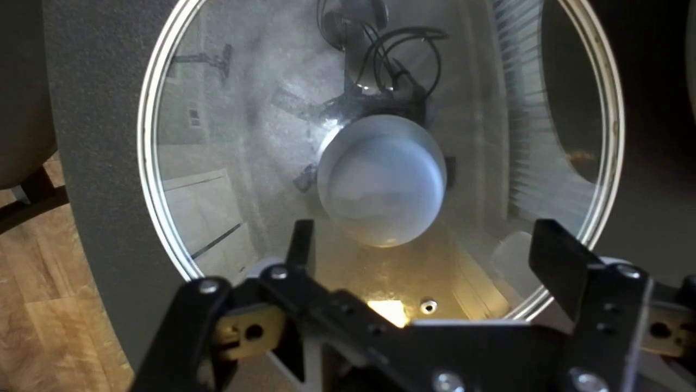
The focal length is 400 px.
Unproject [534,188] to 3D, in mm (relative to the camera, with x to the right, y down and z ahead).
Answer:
(107, -6, 232)

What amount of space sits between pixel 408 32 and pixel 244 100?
100 mm

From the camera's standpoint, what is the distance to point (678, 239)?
241 mm

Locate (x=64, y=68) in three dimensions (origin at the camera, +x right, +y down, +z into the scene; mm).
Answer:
(-163, -74, 229)

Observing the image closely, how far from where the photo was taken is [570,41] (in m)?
0.209

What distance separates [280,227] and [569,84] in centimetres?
18.3

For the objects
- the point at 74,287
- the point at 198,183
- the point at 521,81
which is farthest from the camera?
the point at 74,287

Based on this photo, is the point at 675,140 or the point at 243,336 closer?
the point at 243,336

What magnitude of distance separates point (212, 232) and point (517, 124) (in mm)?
191

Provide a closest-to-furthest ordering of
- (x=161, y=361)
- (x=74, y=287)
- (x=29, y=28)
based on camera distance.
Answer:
1. (x=161, y=361)
2. (x=29, y=28)
3. (x=74, y=287)

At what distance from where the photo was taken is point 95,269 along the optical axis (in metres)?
0.262

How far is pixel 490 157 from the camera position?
231 mm

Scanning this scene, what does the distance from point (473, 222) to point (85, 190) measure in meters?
0.240

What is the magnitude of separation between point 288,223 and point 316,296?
0.151m

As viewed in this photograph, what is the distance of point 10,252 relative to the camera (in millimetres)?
1132

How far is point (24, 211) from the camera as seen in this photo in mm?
633

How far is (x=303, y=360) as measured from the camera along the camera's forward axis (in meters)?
0.101

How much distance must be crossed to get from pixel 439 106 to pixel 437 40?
0.116ft

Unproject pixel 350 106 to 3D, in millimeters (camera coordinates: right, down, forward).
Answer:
(1, -52, 226)

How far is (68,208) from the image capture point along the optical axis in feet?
3.592

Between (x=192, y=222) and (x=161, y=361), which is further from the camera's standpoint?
(x=192, y=222)

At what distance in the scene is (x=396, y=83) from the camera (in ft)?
0.729

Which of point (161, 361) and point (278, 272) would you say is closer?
point (161, 361)
